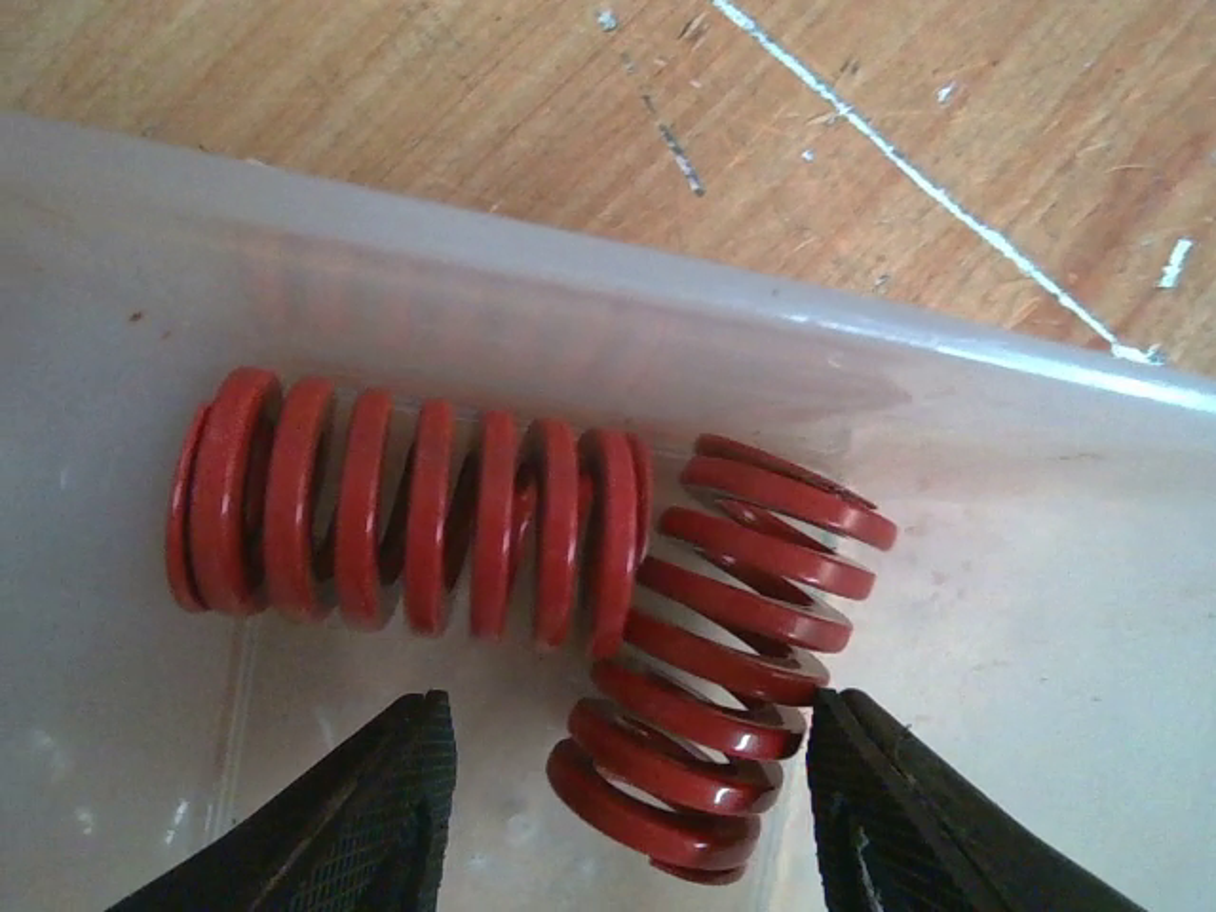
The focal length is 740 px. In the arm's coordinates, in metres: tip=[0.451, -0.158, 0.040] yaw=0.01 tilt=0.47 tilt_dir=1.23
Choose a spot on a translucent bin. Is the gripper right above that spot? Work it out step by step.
Translucent bin: pixel (1064, 570)
Going straight down, the gripper lands at: (626, 725)
Error right in the image ≈ 0.085 m
Error up in the image ≈ 0.013 m
Image right, in the arm's axes = (cos(yaw), sin(yaw)) = (cos(0.01), sin(0.01)) = (1.000, 0.010)
Image up, in the arm's axes = (-sin(yaw), cos(yaw)) = (-0.010, 1.000)
Move = error right * image right + error up * image up = 0.085 * (1.000, 0.010) + 0.013 * (-0.010, 1.000) = (0.085, 0.014) m
Goal = tip + move = (0.451, -0.158) + (0.085, 0.014) = (0.536, -0.144) m
Length of the move = sqrt(0.085^2 + 0.014^2) = 0.086 m
Lined up (within 0.02 m)? 0.086 >= 0.02, so no
